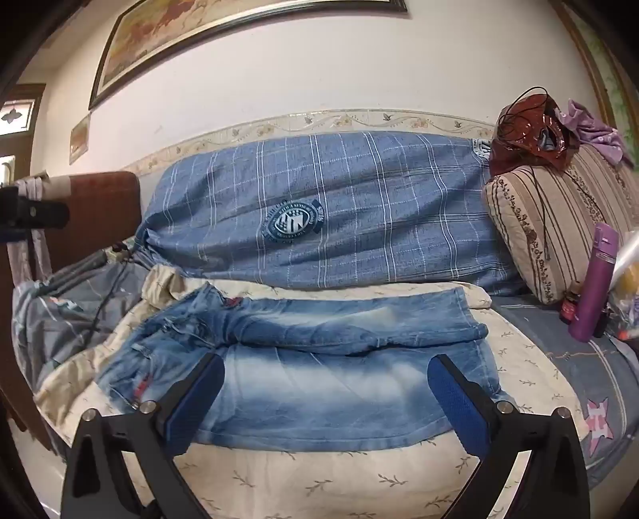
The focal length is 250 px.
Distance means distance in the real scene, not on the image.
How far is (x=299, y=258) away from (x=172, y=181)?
51.2cm

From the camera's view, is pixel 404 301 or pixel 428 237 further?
pixel 428 237

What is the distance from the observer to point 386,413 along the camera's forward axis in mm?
234

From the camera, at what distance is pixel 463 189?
54.2 centimetres

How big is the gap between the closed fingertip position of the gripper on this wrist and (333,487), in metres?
0.15

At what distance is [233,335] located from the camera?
36.7 centimetres

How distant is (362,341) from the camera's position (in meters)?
0.33

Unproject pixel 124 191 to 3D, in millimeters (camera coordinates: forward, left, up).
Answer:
(806, 932, 423)

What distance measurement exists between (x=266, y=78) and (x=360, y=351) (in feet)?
3.47

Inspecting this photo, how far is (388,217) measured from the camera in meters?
0.56

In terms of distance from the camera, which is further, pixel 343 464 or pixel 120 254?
pixel 120 254

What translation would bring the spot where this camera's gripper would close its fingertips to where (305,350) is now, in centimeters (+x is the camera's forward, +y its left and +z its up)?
(21.5, 2.8, -6.3)

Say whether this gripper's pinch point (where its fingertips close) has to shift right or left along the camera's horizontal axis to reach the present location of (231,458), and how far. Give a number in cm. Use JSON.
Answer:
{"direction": "left", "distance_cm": 9.6}

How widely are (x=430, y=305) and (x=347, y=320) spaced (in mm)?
166

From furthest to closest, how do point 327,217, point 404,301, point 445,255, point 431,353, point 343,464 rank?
point 327,217 → point 445,255 → point 404,301 → point 431,353 → point 343,464

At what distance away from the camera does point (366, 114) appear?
763 mm

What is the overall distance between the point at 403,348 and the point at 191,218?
0.66 m

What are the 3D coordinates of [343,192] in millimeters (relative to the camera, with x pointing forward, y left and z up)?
(594, -50, 227)

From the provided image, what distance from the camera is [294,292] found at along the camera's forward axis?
563 mm

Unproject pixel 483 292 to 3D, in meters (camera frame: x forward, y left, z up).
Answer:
(0.430, -0.331, -0.022)

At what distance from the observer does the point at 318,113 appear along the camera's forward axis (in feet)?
2.54

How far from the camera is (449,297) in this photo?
1.366ft

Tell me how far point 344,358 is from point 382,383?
0.223 feet

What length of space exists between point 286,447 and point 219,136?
1.06 meters

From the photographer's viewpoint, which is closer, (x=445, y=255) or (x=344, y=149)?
(x=445, y=255)

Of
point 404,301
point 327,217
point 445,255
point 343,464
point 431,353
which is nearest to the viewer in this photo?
point 343,464

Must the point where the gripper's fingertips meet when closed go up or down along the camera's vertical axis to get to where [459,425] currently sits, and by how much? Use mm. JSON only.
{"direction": "down", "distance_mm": 19}
